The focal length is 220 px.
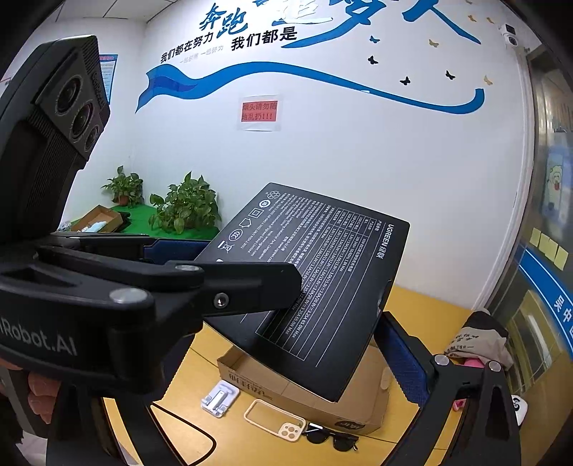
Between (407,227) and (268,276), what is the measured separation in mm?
79

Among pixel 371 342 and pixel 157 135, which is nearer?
pixel 371 342

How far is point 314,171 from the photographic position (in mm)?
1000

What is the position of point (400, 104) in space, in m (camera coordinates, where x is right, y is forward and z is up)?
(0.497, 0.688, 0.605)

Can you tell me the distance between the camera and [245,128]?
42.27 inches

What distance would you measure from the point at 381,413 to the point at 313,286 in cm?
53.3

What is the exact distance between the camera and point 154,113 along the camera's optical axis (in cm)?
136.1

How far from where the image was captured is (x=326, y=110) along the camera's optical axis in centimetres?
85.3

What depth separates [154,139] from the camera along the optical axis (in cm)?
145.9

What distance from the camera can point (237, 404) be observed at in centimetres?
45.4

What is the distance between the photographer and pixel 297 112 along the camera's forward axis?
91.6 cm

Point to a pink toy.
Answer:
[473, 363]

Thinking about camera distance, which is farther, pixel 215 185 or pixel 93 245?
pixel 215 185

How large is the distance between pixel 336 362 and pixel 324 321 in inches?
0.71

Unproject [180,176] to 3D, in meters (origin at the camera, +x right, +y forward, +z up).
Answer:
(-0.756, 1.448, 0.520)

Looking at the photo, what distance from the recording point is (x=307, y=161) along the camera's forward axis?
0.996 m

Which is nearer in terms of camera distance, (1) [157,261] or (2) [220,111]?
(1) [157,261]

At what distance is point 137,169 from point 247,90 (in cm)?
145.1
